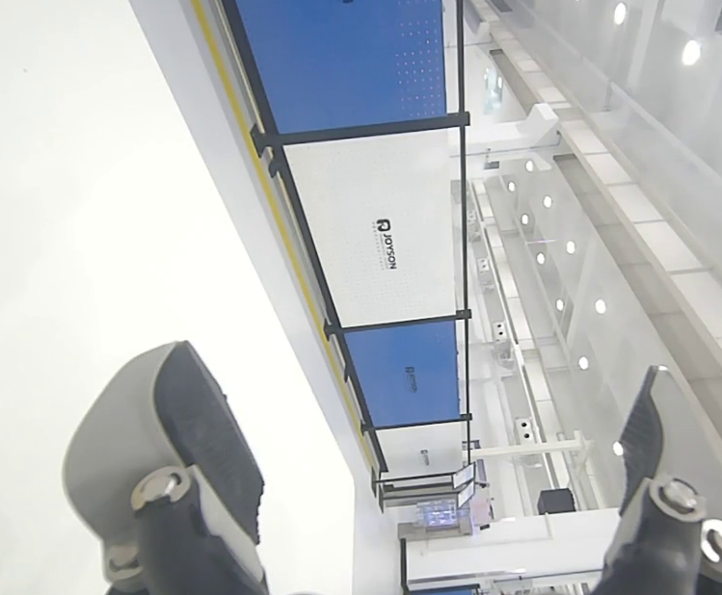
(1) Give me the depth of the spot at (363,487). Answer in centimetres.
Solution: 281.3 centimetres
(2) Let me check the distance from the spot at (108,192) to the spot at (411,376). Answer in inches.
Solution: 94.3 inches
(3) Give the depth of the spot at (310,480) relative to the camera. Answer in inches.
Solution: 25.6 inches
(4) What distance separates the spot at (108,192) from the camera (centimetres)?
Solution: 28.4 centimetres
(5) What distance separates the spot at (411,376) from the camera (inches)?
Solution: 101.0 inches
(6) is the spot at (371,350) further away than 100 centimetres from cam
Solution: yes
